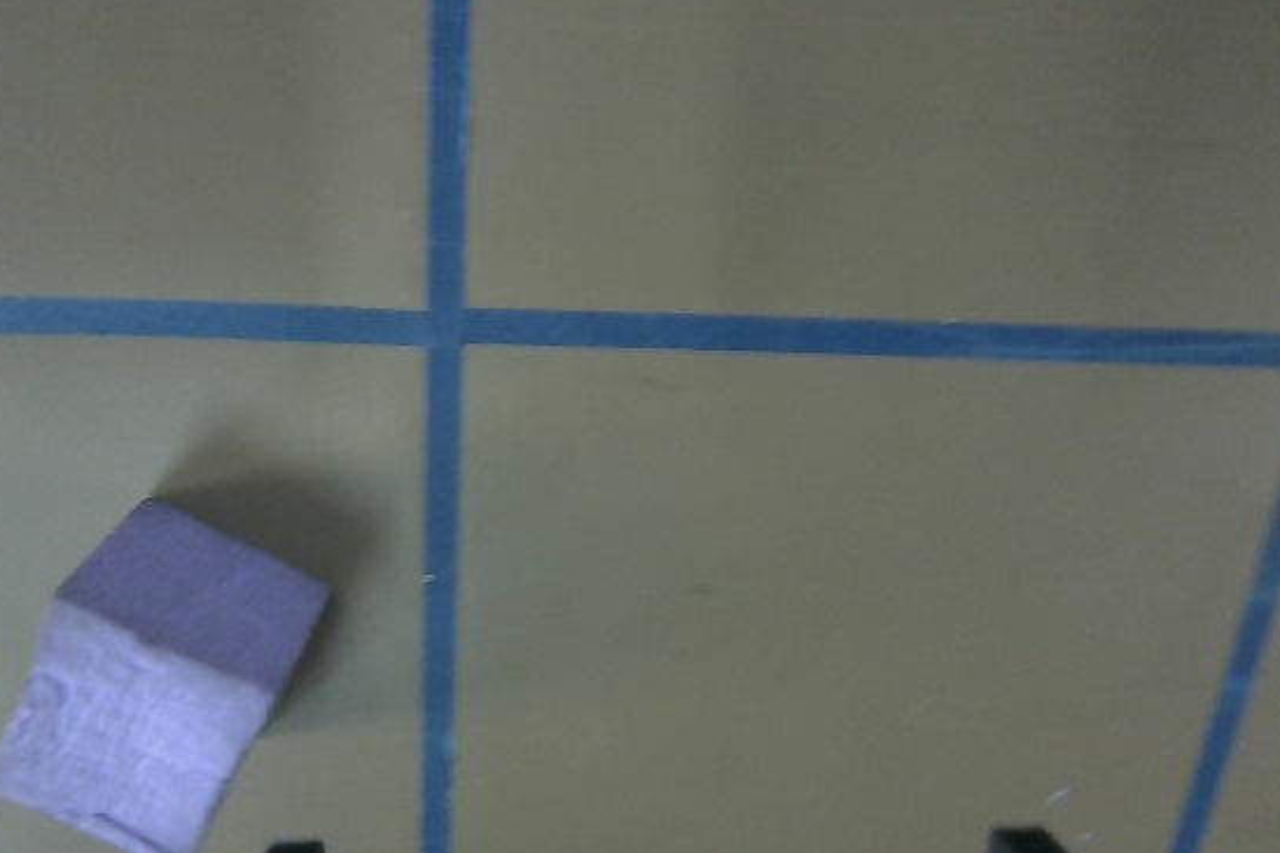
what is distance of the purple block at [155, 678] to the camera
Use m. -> 0.255 m
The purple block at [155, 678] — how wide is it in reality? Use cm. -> 5.6 cm
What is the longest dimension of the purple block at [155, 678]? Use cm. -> 8.3 cm
